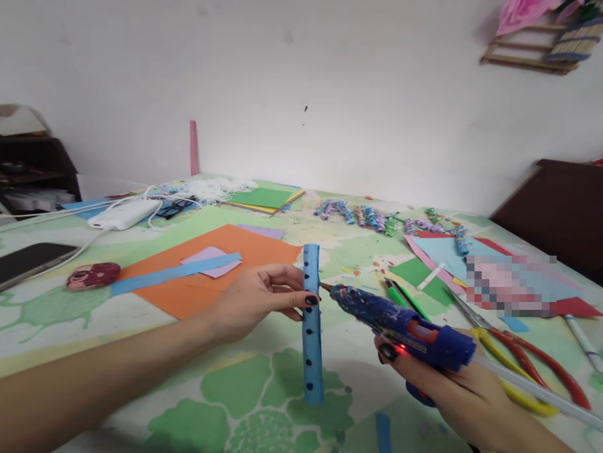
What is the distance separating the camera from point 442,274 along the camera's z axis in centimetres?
41.5

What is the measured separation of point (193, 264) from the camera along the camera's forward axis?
346 mm

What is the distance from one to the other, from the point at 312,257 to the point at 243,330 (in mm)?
112

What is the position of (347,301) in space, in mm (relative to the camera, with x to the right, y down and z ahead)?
(39, 85, 172)

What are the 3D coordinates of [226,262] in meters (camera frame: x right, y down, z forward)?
(-0.132, 0.085, 0.356)

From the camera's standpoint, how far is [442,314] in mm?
316

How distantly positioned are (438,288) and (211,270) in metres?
0.406

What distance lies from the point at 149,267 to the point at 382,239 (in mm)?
498

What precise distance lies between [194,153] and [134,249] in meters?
0.689

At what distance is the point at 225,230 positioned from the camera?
46.9 cm

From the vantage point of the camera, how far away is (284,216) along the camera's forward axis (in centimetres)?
58.2

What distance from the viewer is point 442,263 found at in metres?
0.447

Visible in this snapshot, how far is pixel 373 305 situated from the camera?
0.514 ft

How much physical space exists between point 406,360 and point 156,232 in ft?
1.599

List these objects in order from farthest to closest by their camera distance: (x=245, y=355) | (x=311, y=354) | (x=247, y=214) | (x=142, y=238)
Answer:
1. (x=247, y=214)
2. (x=142, y=238)
3. (x=245, y=355)
4. (x=311, y=354)

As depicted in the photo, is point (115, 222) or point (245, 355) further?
point (115, 222)

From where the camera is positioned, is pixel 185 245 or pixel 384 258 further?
pixel 384 258

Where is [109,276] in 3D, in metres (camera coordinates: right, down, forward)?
(-0.277, 0.095, 0.289)

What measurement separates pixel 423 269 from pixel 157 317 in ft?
1.529

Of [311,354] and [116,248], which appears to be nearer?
[311,354]

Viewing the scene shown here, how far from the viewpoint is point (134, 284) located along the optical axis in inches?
11.67

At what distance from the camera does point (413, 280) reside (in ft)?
1.257

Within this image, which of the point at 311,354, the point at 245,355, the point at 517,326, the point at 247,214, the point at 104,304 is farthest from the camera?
the point at 247,214
